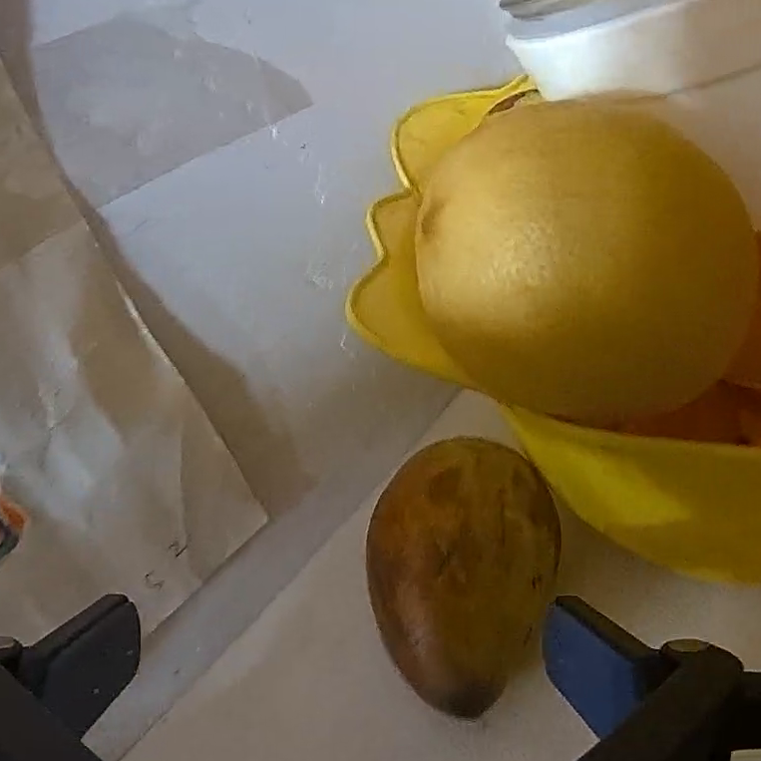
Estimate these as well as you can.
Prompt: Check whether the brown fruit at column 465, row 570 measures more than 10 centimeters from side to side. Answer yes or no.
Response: No

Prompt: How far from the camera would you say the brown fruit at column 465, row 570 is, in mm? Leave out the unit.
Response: 174

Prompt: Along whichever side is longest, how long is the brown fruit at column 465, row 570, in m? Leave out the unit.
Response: 0.072

